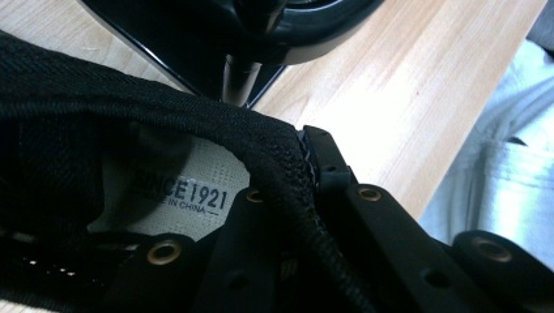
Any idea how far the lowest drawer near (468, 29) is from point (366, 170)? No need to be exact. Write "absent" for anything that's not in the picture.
absent
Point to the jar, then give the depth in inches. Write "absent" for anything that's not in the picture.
absent
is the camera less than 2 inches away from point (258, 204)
no
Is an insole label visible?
yes
